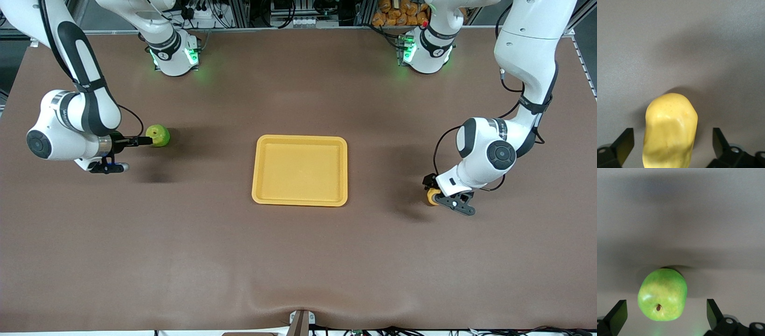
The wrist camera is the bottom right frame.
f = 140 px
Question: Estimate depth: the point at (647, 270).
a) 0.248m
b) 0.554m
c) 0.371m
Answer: a)

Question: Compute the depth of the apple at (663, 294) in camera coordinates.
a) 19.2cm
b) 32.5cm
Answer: a)

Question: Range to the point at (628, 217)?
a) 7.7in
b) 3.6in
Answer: a)

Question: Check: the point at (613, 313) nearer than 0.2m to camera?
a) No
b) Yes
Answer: b)

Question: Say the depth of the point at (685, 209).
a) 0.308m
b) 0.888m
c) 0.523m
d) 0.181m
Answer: d)

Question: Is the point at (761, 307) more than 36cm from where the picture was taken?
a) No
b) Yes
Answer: a)

